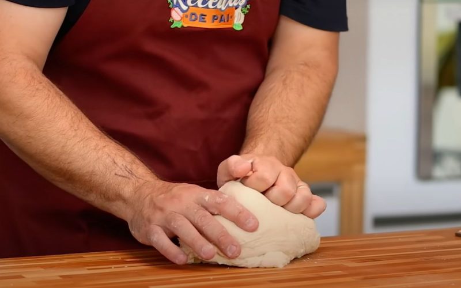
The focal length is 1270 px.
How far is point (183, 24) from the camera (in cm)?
201.8
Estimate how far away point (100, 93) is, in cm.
201.8
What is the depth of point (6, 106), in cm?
185.7
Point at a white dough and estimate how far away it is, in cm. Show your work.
Pixel: (268, 235)
Endpoints: (180, 241), (319, 236)
Apparent span = √((319 - 180)² + (241 - 236)²) = 139 px
True span ≈ 19.5 cm
Depth = focal length × true span / apparent span = 1270 × 19.5 / 139 = 178.2 cm
